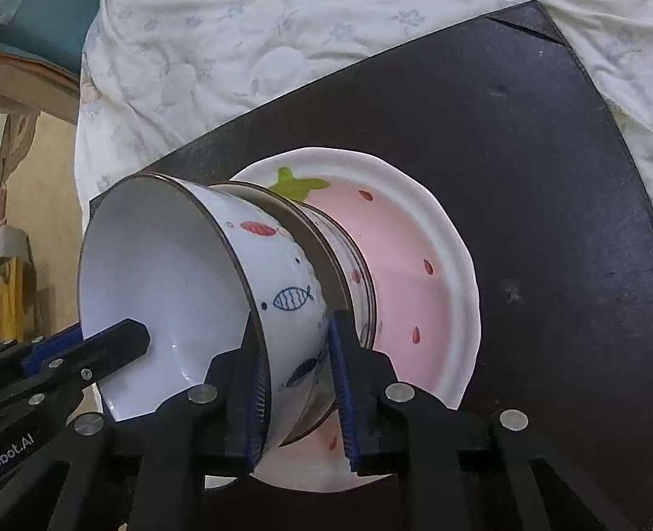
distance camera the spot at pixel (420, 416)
~7.3 cm
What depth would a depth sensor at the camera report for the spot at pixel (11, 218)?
~150.5 cm
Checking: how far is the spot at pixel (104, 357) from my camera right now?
~13.4 cm
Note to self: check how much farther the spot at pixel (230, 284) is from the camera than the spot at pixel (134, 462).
~8.1 cm
